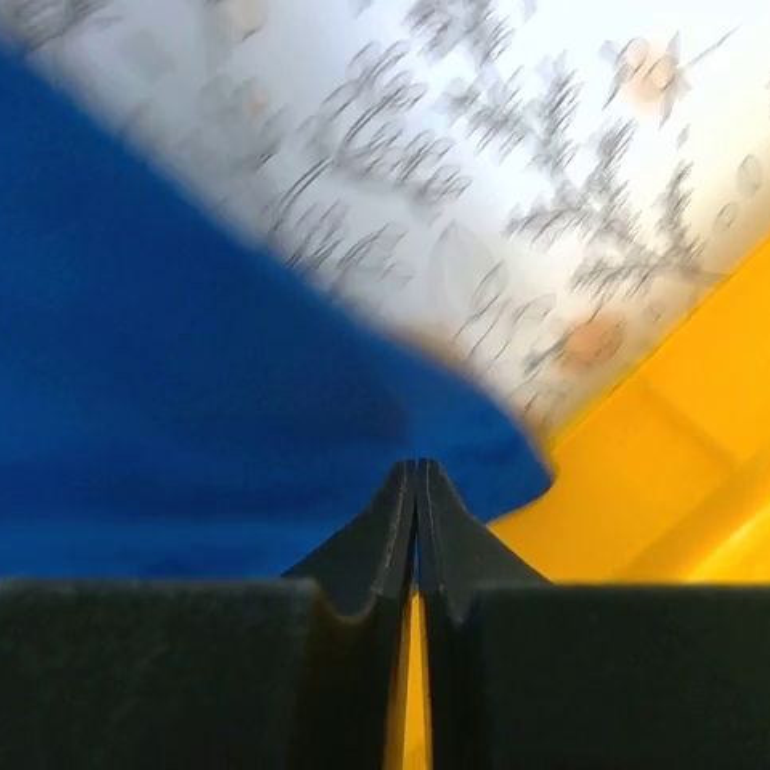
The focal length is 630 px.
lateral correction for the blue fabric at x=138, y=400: Left: 5.8 cm.
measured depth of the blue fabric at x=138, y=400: 13.1 cm.
